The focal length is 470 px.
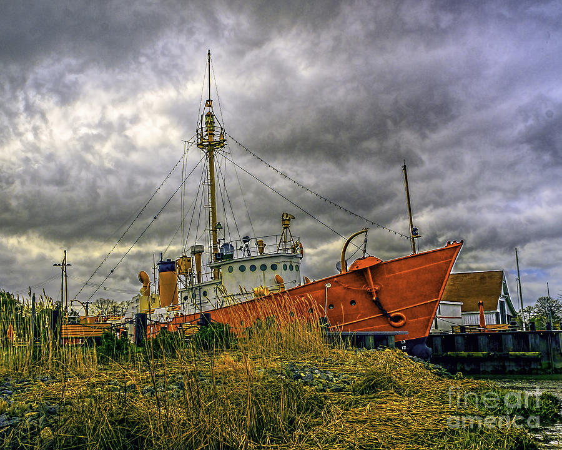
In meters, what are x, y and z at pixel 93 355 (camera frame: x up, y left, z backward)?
(-2.49, 3.57, -9.00)

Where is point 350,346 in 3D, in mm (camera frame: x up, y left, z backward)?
(-2896, -1645, -11258)

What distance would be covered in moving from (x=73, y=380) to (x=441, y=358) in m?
15.2

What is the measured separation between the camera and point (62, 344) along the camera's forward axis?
23.3ft

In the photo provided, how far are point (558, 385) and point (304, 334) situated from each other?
763 centimetres

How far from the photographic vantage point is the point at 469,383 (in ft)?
28.2

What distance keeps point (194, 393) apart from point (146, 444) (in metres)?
0.64

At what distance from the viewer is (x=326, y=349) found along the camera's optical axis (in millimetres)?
10266

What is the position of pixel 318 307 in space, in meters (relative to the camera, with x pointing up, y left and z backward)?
(-2.59, -1.19, -14.91)

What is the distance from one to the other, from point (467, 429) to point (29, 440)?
4602 mm

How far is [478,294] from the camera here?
33312mm

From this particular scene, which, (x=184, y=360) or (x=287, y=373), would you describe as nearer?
(x=184, y=360)

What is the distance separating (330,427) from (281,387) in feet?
2.45

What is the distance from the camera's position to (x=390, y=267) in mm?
14984

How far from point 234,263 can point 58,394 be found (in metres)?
13.5

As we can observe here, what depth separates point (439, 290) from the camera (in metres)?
14.9

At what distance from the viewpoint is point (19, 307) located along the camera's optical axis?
10039mm

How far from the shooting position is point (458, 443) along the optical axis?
4.69 metres

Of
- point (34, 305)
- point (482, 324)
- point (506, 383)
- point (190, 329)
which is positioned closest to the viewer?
point (34, 305)

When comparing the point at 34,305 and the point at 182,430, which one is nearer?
the point at 182,430

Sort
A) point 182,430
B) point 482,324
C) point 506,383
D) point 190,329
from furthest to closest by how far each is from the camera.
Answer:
point 482,324 > point 506,383 > point 190,329 > point 182,430

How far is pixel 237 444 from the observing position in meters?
4.51

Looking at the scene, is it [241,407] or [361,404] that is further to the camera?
[361,404]
